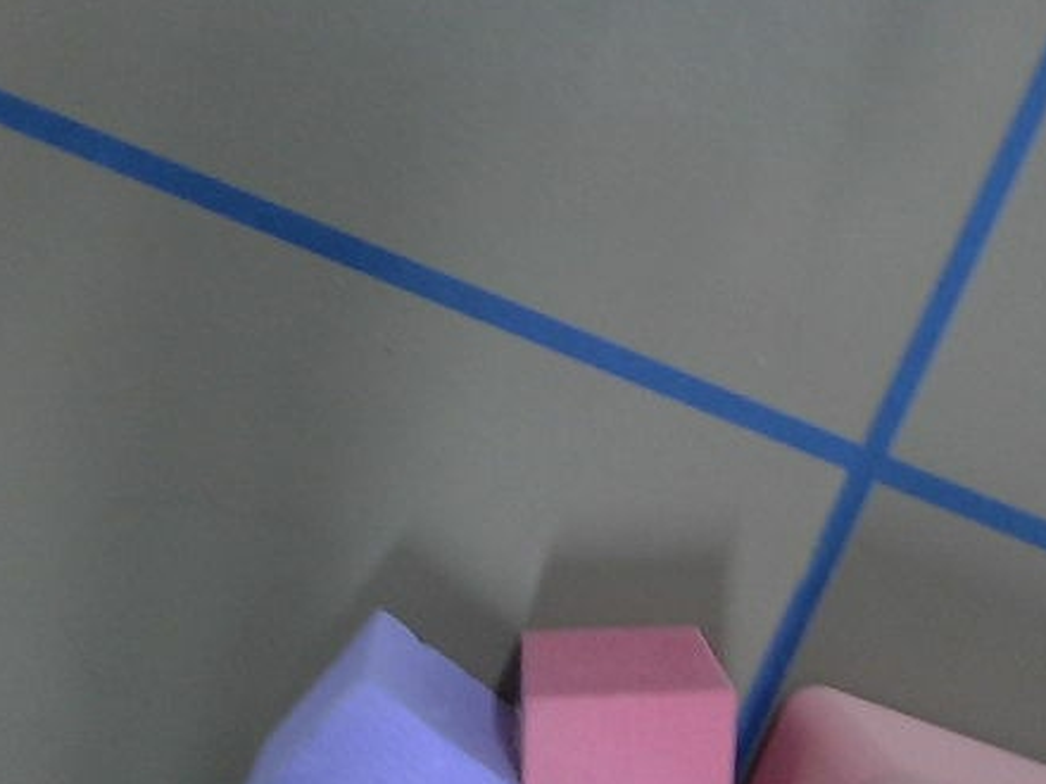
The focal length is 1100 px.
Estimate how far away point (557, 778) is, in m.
0.304
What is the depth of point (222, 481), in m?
0.345
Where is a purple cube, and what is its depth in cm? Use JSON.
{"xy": [383, 780], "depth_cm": 30.1}
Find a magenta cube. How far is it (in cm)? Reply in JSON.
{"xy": [626, 706], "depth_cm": 30.4}
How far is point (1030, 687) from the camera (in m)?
0.382
